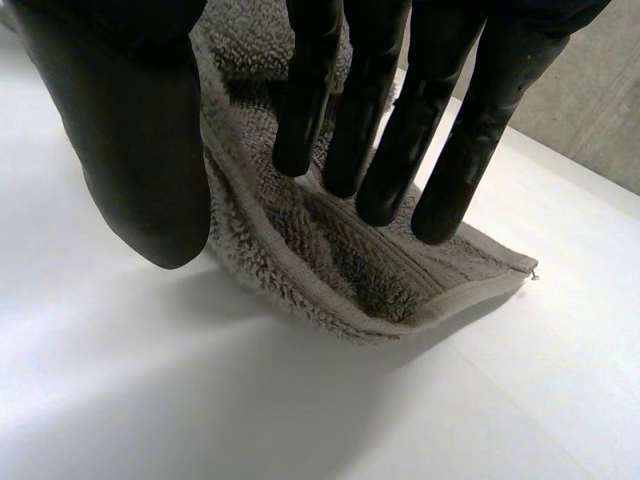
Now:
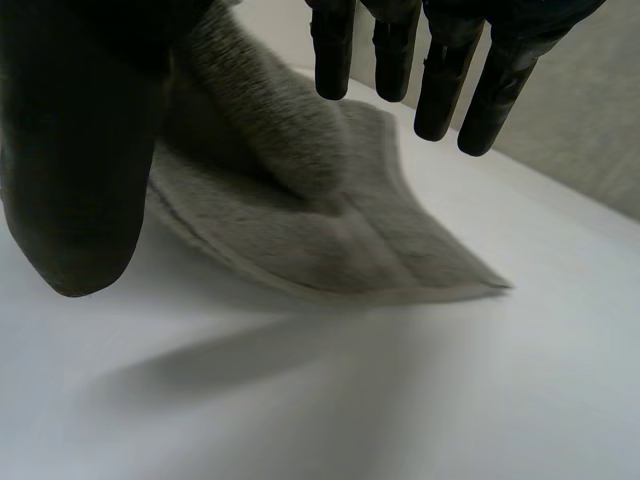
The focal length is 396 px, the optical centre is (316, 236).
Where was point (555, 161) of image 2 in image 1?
[534, 120]
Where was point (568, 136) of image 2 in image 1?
[548, 95]
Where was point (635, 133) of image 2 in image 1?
[610, 92]
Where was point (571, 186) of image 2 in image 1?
[548, 144]
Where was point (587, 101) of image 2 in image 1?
[568, 61]
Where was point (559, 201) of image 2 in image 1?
[537, 157]
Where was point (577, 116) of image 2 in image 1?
[557, 75]
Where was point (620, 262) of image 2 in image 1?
[592, 211]
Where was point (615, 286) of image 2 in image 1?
[587, 230]
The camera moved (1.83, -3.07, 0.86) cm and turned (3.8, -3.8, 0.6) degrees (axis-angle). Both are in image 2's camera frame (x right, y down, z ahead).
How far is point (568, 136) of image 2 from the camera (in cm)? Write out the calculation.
In image 1: (548, 95)
Lens distortion: small
With the camera's turn undone = (548, 95) rotated by (-3.8, 3.8, -0.6) degrees = (578, 116)
Shift in y = 116 - 136 = -20 px
Pixels from centre = 116 - 236 = -120 px
Depth = (focal length * move down - pixels from centre * move ahead) / shift = (396 * (-3.07) - (-120) * 0.86) / (-20) = (-1215.72 - (-103.2)) / (-20) = -1112.52 / (-20) = 55.6 cm
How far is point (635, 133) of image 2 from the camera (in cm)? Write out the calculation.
In image 1: (610, 92)
Lens distortion: small
With the camera's turn undone = (610, 92) rotated by (-3.8, 3.8, -0.6) degrees = (644, 111)
Shift in y = 111 - 133 = -22 px
Pixels from centre = 111 - 236 = -125 px
Depth = (focal length * move down - pixels from centre * move ahead) / shift = (396 * (-3.07) - (-125) * 0.86) / (-22) = (-1215.72 - (-107.5)) / (-22) = -1108.22 / (-22) = 50.4 cm
